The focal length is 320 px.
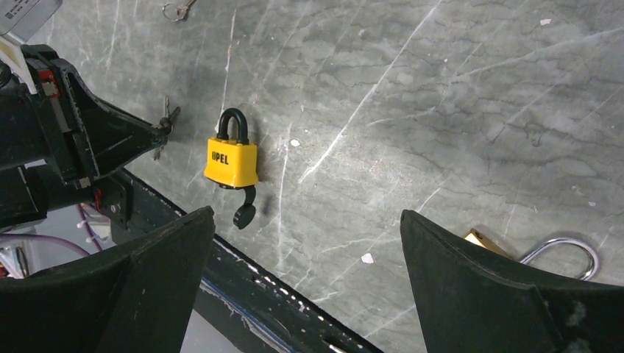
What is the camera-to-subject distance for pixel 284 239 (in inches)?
11.37

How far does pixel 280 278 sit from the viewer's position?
0.995 ft

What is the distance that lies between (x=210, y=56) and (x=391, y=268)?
23.6cm

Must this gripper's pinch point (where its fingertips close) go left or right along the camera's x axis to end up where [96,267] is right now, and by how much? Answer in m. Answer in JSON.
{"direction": "left", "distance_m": 0.049}

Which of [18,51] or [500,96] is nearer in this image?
[500,96]

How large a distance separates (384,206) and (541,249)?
9.6cm

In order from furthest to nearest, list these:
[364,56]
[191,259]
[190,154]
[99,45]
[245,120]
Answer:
[99,45] → [190,154] → [245,120] → [364,56] → [191,259]

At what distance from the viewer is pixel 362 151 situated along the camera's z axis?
227 millimetres

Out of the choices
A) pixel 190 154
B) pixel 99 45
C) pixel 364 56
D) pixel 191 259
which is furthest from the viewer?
pixel 99 45

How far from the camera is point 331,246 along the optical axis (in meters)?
0.262

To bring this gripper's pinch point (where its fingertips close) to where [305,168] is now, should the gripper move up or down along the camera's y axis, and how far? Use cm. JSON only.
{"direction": "up", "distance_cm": 2.4}

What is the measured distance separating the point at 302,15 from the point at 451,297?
20.7 centimetres

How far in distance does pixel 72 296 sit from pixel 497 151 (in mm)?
197

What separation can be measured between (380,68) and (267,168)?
12.7 centimetres

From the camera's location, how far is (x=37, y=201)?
1.248 ft

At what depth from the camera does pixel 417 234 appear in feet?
0.400

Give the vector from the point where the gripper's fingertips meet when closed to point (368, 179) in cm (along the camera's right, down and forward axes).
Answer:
(4.2, -1.5, 8.0)

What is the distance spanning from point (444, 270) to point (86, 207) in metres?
0.575

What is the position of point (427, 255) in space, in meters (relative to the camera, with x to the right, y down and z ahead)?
(0.038, 0.028, 0.112)

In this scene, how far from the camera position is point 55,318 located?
6.1 cm

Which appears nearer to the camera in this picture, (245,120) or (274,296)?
(245,120)

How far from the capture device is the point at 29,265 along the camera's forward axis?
29.78 inches

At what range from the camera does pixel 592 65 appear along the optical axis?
15.2 centimetres

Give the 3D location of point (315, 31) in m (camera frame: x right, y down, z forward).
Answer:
(-0.002, -0.101, 0.225)

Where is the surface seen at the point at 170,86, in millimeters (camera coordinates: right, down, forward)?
(-150, -90, 324)

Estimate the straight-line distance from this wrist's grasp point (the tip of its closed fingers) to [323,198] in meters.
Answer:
0.106

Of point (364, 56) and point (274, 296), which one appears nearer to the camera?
point (364, 56)
